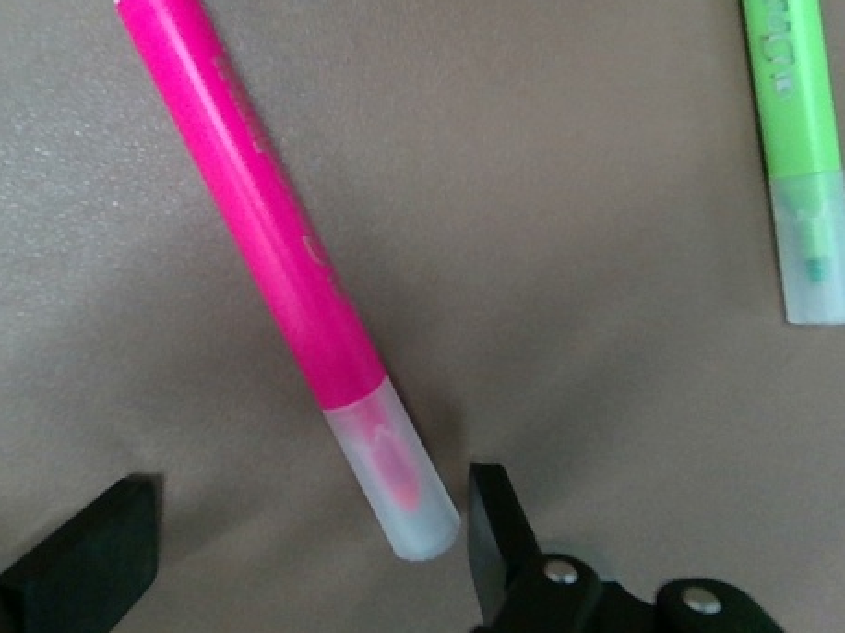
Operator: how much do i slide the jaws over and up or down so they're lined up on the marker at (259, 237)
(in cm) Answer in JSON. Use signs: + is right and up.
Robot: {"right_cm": -0.8, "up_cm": 6.2}
